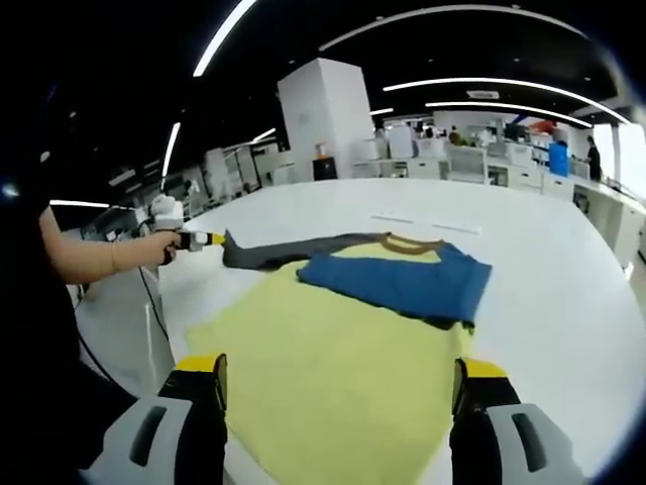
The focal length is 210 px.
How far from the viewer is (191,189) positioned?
4.30m

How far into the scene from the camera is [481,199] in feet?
1.96

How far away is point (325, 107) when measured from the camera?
239.5cm

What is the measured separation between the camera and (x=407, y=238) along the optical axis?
0.43 metres

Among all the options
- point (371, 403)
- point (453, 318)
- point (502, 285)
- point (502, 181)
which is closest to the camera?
point (371, 403)

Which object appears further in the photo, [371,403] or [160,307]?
[160,307]

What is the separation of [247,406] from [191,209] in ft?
15.89

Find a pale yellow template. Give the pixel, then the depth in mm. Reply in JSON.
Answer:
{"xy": [333, 374], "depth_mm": 200}

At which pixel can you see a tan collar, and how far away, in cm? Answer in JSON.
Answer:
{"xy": [409, 243], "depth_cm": 41.2}

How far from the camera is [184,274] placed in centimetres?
51.0

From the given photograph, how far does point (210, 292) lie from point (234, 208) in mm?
1071

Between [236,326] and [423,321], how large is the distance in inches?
10.23

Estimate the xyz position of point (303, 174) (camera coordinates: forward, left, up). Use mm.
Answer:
(3217, 516, 1390)

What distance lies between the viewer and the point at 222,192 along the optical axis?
16.197ft

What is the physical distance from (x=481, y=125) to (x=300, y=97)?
18.232 feet

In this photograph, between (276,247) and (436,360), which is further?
(276,247)

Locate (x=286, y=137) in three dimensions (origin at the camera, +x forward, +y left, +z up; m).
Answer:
(3.103, 0.827, 2.063)

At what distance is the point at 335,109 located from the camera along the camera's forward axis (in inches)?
96.26

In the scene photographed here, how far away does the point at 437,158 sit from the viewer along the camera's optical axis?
196.6 centimetres
